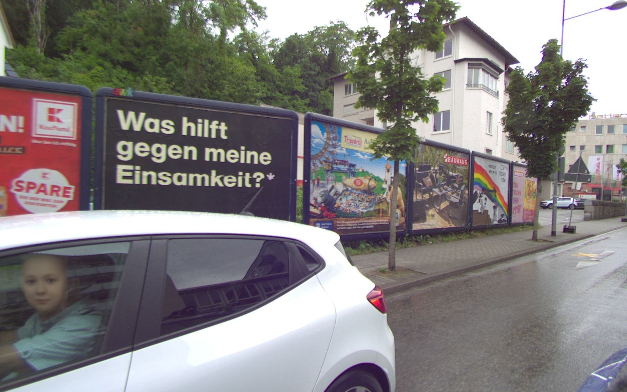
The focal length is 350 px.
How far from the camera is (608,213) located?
31.3 m

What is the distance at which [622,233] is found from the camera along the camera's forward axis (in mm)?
17439

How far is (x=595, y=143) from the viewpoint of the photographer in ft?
201

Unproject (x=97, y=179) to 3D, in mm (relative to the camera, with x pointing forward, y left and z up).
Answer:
(6385, 3849, 280)

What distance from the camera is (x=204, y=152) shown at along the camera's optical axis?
23.4 feet

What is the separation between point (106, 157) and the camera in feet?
21.3

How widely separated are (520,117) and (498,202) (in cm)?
369

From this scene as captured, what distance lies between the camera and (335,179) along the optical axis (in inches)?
332

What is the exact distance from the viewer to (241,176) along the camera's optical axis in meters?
7.41

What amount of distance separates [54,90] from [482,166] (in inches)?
517

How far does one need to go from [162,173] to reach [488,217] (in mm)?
12234

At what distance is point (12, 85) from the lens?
601 centimetres

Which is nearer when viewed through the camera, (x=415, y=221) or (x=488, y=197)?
(x=415, y=221)

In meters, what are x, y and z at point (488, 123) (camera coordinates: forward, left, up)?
(35.66, -17.70, 7.03)

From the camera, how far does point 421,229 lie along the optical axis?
10.7m

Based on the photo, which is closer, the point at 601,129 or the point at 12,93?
the point at 12,93

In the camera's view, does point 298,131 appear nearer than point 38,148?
No

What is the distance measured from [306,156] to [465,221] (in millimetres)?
7630

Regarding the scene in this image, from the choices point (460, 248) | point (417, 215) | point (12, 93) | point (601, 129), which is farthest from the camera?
point (601, 129)

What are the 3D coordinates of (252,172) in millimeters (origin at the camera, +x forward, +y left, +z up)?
(7497, 1285, 483)

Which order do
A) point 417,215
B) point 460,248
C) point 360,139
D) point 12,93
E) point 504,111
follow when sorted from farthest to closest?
point 504,111 > point 417,215 > point 460,248 > point 360,139 > point 12,93

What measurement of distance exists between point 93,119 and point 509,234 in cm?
1416

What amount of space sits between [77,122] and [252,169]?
10.5 feet
